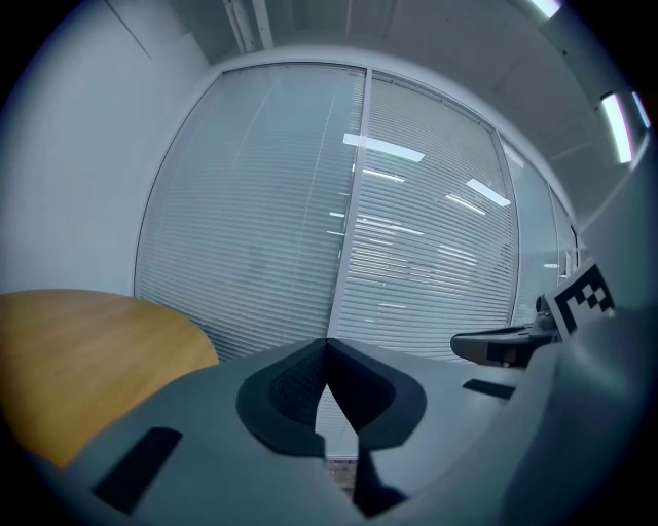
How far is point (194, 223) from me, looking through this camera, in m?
0.530 m
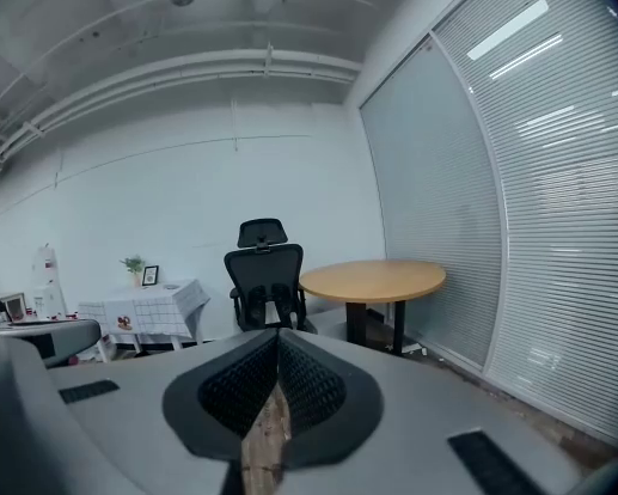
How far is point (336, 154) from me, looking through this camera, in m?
1.849 m
